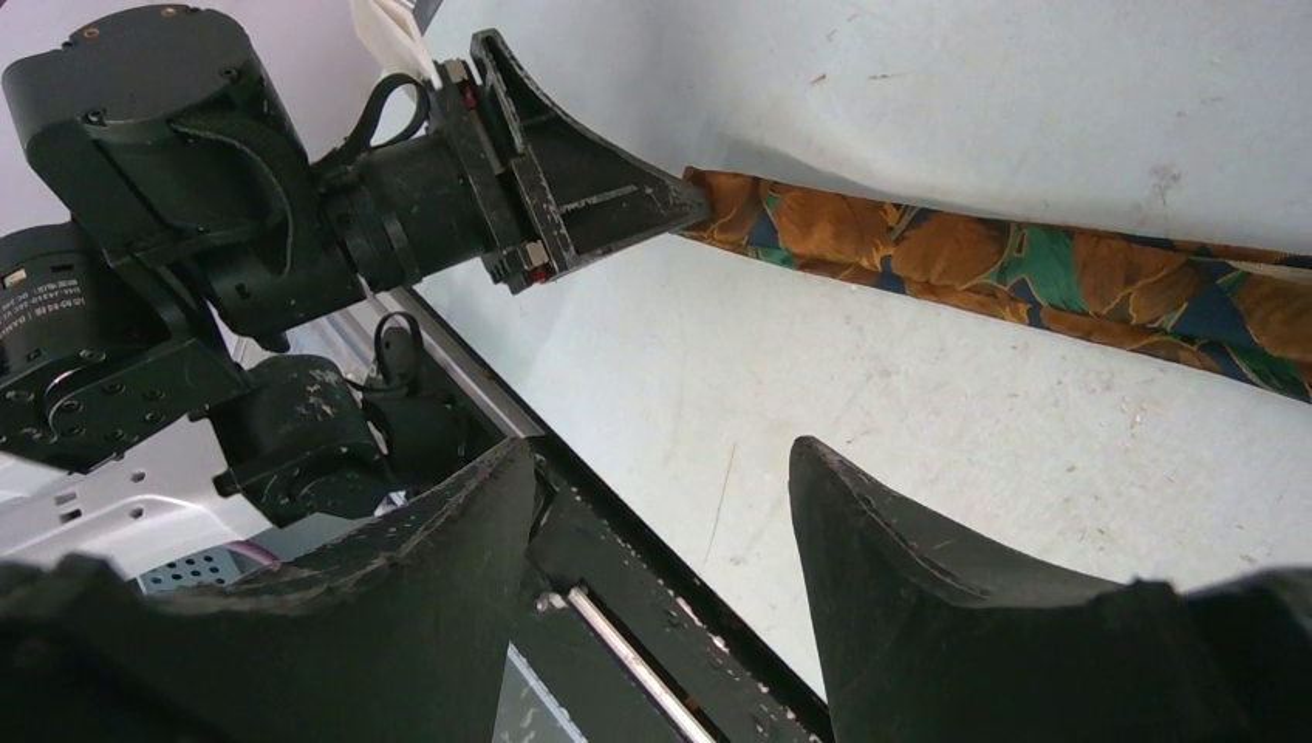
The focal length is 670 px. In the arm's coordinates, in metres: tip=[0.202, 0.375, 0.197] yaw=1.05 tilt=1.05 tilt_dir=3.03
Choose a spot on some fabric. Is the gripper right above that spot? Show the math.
Fabric: at (1199, 305)
Where the gripper would land: (901, 422)
Error right in the image ≈ 0.107 m
Error up in the image ≈ 0.042 m
Image right, in the arm's axes = (cos(yaw), sin(yaw)) = (cos(1.05), sin(1.05)) = (0.498, 0.867)
Image up, in the arm's axes = (-sin(yaw), cos(yaw)) = (-0.867, 0.498)
Move = error right · image right + error up · image up = 0.107 · (0.498, 0.867) + 0.042 · (-0.867, 0.498) = (0.017, 0.114) m
Goal = tip + move = (0.202, 0.375) + (0.017, 0.114) = (0.219, 0.489) m
Distance to move = √(0.017² + 0.114²) = 0.115 m
Lined up (within 0.02 m)? 0.115 ≥ 0.02, so no
